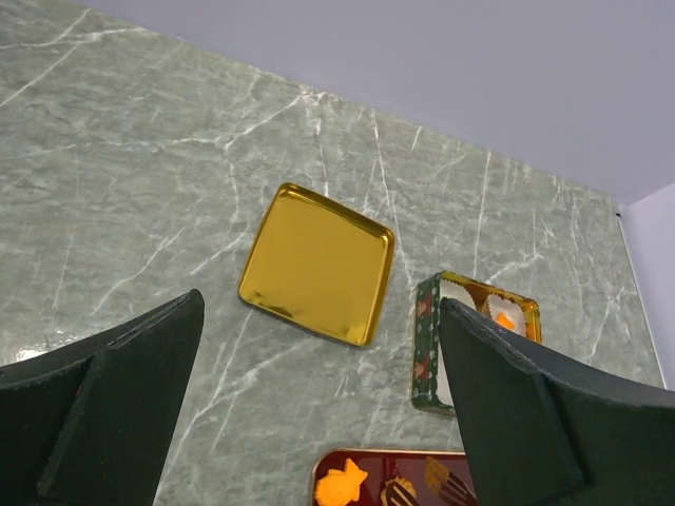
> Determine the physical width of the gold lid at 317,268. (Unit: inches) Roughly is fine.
7
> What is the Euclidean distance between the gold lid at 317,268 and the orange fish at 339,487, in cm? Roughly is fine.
25
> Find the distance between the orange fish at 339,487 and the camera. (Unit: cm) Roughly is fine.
42
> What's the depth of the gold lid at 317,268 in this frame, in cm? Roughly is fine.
52
